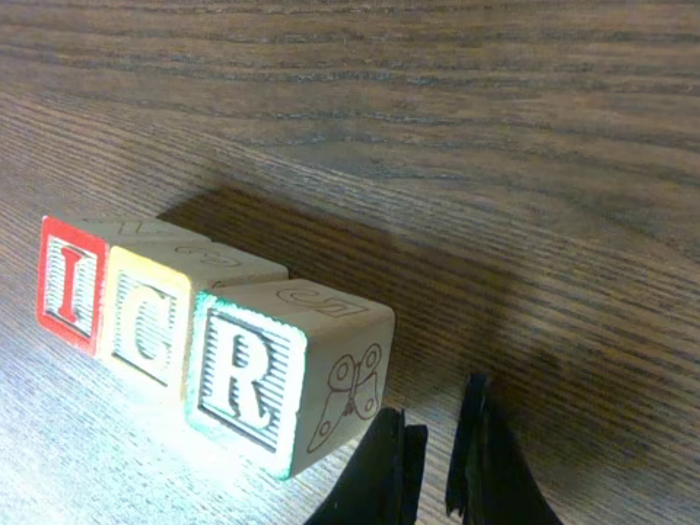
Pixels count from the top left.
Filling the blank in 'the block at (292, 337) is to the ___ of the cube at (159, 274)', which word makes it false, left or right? Left
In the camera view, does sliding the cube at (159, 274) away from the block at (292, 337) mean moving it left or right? Left
